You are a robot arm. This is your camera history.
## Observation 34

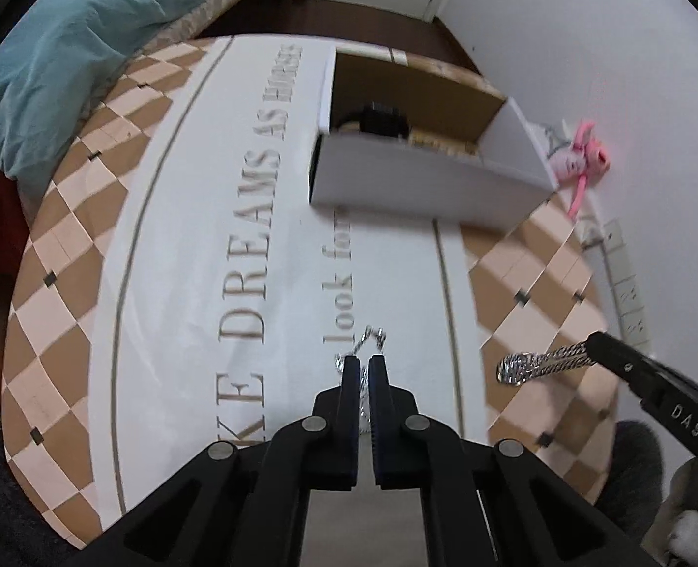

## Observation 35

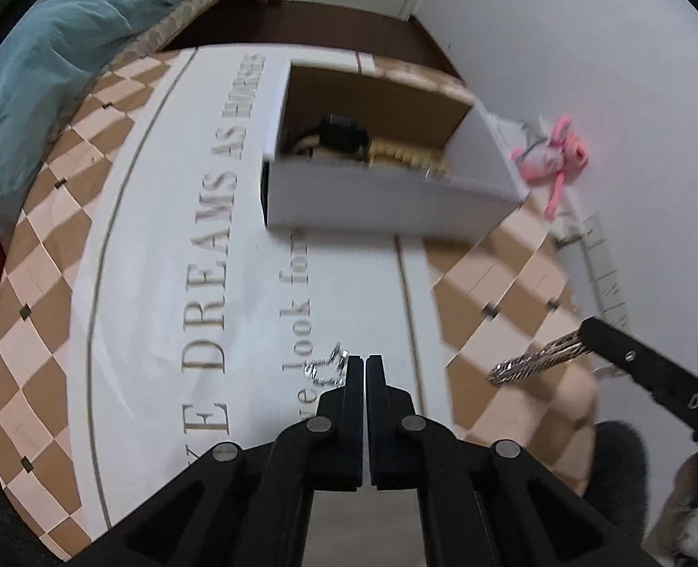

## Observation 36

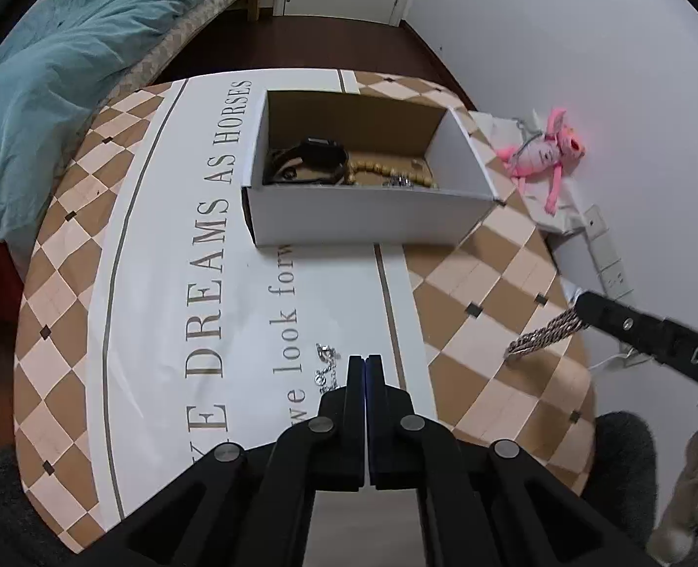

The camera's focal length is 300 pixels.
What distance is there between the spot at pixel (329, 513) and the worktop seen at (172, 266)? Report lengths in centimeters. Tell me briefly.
Just about 21.1 centimeters.
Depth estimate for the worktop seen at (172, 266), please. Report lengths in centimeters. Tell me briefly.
20.7 centimeters or so.
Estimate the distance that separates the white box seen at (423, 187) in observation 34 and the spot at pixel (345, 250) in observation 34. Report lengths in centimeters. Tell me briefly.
About 6.7 centimeters.
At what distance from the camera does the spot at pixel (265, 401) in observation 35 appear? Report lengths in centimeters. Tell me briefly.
About 16.2 centimeters.
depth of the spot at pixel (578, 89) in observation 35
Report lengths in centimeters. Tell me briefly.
55.9 centimeters.
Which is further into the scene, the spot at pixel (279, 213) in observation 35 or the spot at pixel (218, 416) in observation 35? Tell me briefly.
The farther one is the spot at pixel (279, 213) in observation 35.
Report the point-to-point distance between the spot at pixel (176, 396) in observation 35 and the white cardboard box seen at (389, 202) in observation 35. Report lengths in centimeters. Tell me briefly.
~17.7 centimeters
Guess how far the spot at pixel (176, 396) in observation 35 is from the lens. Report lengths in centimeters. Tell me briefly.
About 14.9 centimeters.
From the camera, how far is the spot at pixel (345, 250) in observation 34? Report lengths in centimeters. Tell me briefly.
About 20.1 centimeters from the camera.
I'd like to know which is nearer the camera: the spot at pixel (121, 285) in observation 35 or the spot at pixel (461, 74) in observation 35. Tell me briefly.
It's the spot at pixel (121, 285) in observation 35.
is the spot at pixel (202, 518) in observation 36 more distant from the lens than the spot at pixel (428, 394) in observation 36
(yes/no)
no
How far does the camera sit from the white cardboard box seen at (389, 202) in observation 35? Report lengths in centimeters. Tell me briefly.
The camera is 18.5 centimeters from the white cardboard box seen at (389, 202) in observation 35.
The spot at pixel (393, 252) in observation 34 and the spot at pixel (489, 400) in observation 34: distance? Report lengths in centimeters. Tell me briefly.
Around 12.5 centimeters, point to point.
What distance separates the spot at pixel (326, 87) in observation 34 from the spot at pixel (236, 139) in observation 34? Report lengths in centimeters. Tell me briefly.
Close to 9.8 centimeters.
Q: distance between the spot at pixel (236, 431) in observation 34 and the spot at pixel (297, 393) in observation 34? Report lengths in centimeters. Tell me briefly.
Around 4.3 centimeters, point to point.
